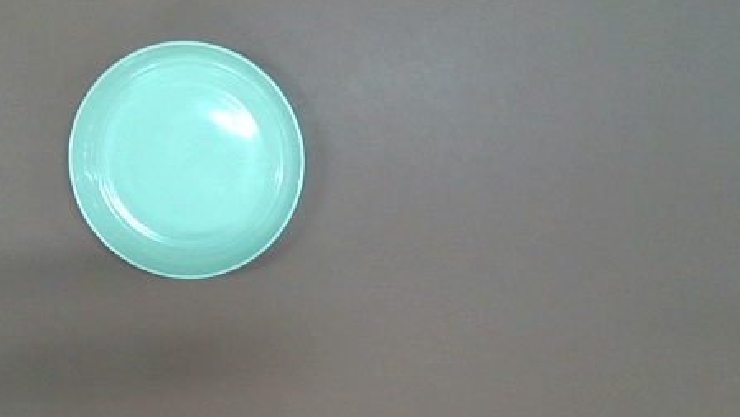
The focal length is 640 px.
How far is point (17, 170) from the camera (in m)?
0.56
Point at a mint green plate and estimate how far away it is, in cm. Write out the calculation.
Location: (185, 137)
Opposite edges: (187, 42), (187, 277)
Span in the image = 277 - 42 = 235 px
Real span ≈ 19.8 cm
Depth = focal length × real span / span in the image = 640 × 19.8 / 235 = 53.9 cm
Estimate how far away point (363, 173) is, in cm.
56.4
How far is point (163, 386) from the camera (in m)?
0.59
